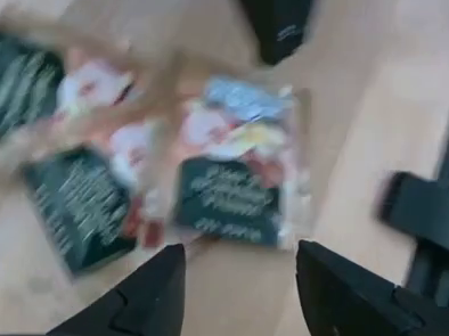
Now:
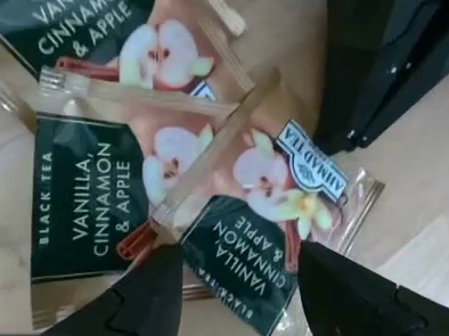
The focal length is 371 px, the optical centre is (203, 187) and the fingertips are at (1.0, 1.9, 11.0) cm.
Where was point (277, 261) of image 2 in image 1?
[254, 186]
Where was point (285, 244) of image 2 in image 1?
[254, 169]
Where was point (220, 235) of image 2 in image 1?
[199, 189]
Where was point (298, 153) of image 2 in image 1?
[227, 98]
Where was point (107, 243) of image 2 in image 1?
[113, 228]
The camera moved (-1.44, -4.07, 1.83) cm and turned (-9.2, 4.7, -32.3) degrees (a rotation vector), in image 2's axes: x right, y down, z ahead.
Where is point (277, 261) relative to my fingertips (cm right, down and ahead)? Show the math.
Same point in image 1: (254, 186)
Lens distortion: small
Without the rotation = (254, 186) rotated by (9.2, -4.7, 32.3) degrees = (234, 148)
Parallax in y = 148 - 261 = -113 px
Pixels from centre = 148 - 187 = -39 px
Depth = (focal length × move down - pixels from centre × move ahead) / parallax = (371 × (-4.07) - (-39) × 1.83) / (-113) = (-1509.97 - (-71.37)) / (-113) = -1438.6 / (-113) = 12.7 cm
Right of the camera = (x - centre x) × depth / focal length = (277 - 203) × 12.7 / 371 = 2.5 cm
Down from the camera = (y - centre y) × depth / focal length = (261 - 187) × 12.7 / 371 = 2.5 cm
Offset = (right, down, depth) - fingertips = (2.5, 2.5, 12.7) - (1.0, 1.9, 11.0) = (1.5, 0.6, 1.7) cm
If I closed now, would that point be between the fingertips? maybe
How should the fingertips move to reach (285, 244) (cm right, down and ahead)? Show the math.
Same point in image 1: (254, 169)
Lens distortion: small
Without the rotation = (254, 169) rotated by (9.2, -4.7, 32.3) degrees = (243, 134)
Parallax in y = 134 - 244 = -110 px
Pixels from centre = 134 - 187 = -53 px
Depth = (focal length × move down - pixels from centre × move ahead) / parallax = (371 × (-4.07) - (-53) × 1.83) / (-110) = (-1509.97 - (-96.99)) / (-110) = -1412.98 / (-110) = 12.8 cm
Right of the camera = (x - centre x) × depth / focal length = (285 - 203) × 12.8 / 371 = 2.8 cm
Down from the camera = (y - centre y) × depth / focal length = (244 - 187) × 12.8 / 371 = 2.0 cm
Offset = (right, down, depth) - fingertips = (2.8, 2.0, 12.8) - (1.0, 1.9, 11.0) = (1.8, 0.1, 1.8) cm
If I closed now, would that point be between the fingertips? no
